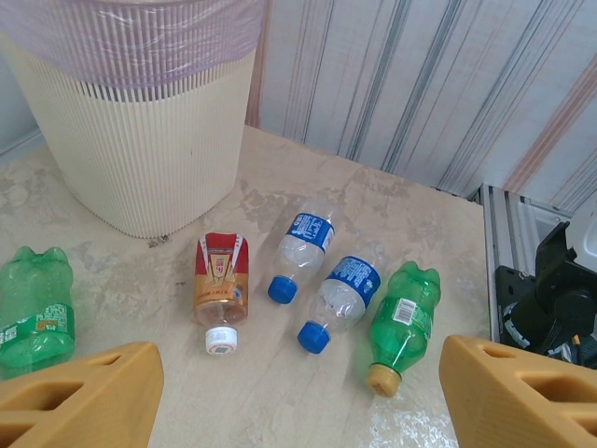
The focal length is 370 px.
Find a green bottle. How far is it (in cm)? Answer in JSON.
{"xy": [401, 327], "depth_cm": 37.0}
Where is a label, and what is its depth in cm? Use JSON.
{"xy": [353, 271], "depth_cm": 41.2}
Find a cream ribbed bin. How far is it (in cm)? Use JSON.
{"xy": [145, 153], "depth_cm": 36.2}
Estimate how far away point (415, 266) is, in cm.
43.7
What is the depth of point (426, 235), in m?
0.56
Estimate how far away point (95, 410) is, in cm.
6.6
